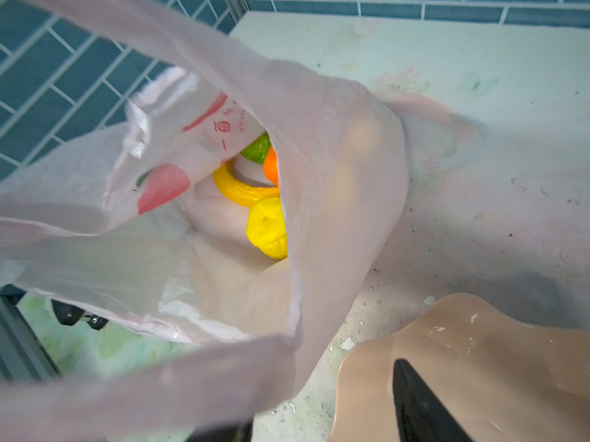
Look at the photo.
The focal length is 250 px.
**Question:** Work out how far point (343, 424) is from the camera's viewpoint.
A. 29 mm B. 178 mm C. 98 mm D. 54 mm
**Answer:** B

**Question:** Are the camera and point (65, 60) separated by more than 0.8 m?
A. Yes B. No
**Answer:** B

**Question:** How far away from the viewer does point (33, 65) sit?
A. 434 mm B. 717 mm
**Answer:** A

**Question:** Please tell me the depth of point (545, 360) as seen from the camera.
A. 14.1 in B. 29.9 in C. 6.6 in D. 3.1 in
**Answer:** C

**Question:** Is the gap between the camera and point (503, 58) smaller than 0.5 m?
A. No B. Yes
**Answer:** B

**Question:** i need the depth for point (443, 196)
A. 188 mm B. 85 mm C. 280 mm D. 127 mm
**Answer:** C

